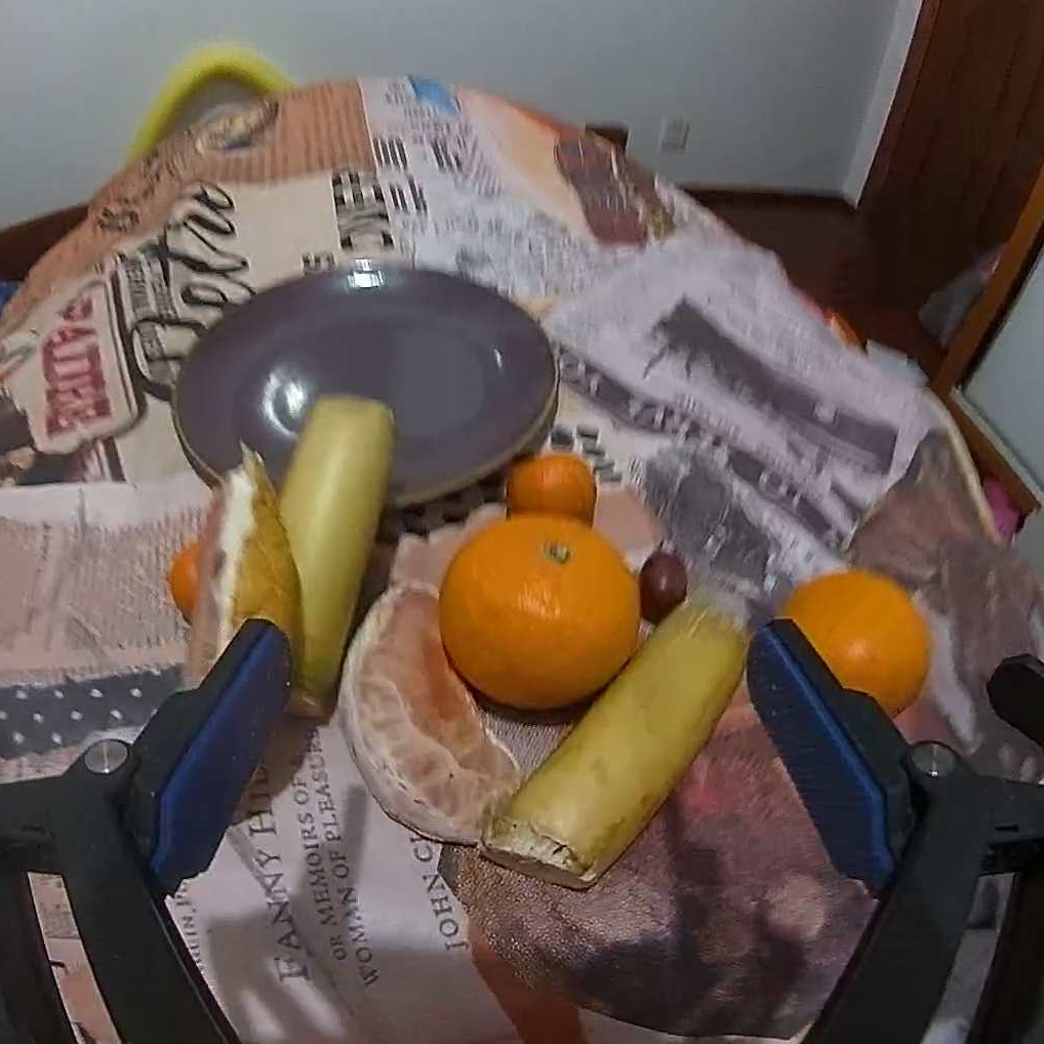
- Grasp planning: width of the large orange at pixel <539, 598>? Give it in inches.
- roughly 2.5 inches
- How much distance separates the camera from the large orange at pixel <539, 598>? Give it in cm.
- roughly 18.6 centimetres
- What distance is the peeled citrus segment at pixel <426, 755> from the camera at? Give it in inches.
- roughly 6.7 inches
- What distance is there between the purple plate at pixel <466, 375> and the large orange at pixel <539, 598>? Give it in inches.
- roughly 6.6 inches
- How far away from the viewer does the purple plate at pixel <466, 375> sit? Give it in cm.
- roughly 32.6 centimetres
